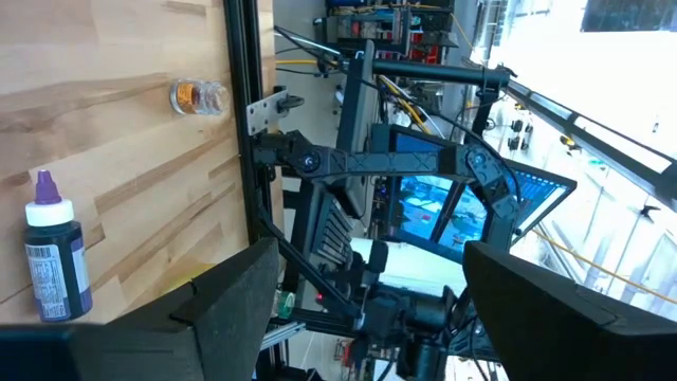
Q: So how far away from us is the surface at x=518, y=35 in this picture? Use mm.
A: 4237 millimetres.
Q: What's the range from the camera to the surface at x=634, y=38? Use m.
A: 2.586 metres.
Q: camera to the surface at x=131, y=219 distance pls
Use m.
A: 0.368 metres.
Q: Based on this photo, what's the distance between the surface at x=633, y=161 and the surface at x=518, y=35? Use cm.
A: 272.7 centimetres.
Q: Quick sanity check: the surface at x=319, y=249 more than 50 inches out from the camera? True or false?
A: False.
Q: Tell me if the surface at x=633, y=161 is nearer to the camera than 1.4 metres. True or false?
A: False.
